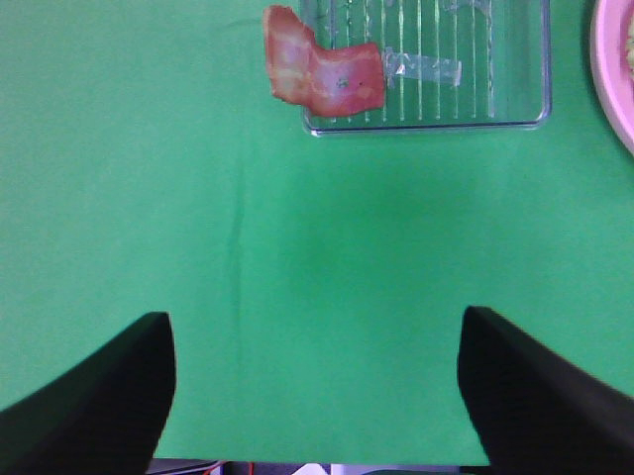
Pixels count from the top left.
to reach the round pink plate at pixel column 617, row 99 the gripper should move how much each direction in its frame 6.9 inches right, 1.4 inches up and 7.2 inches forward
